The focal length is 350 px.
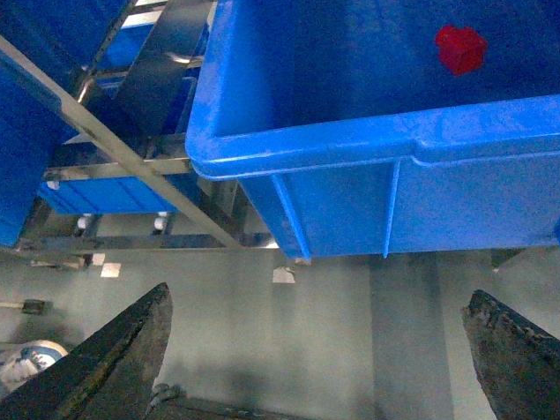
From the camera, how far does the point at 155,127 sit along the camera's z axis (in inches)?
18.78

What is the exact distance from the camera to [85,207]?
0.919 meters

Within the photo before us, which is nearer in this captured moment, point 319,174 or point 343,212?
point 319,174

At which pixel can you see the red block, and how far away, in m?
[459, 47], 0.387 m

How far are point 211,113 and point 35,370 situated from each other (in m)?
1.212

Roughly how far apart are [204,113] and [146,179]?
314 mm

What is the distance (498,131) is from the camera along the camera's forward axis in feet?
0.485

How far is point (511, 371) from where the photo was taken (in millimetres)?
80

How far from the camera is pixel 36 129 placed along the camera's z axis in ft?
1.491

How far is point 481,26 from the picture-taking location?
17.35 inches

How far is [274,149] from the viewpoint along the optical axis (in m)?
0.172

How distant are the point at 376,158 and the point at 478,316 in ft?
0.301

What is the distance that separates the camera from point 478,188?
19.7cm

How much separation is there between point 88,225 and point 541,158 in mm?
1001

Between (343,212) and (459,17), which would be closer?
(343,212)

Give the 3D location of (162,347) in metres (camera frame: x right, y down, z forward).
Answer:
(-0.031, 0.036, 0.092)

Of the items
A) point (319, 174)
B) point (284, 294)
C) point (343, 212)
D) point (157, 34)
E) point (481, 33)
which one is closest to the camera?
point (319, 174)

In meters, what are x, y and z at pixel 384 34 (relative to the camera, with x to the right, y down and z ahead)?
(0.138, -0.233, 0.471)
